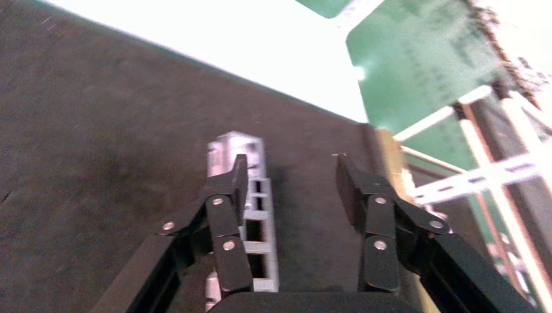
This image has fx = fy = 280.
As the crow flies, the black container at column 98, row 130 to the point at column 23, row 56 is 6.4 centimetres.
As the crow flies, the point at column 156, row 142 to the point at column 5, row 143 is 8.1 centimetres.
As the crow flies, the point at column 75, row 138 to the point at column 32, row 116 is 2.5 centimetres.
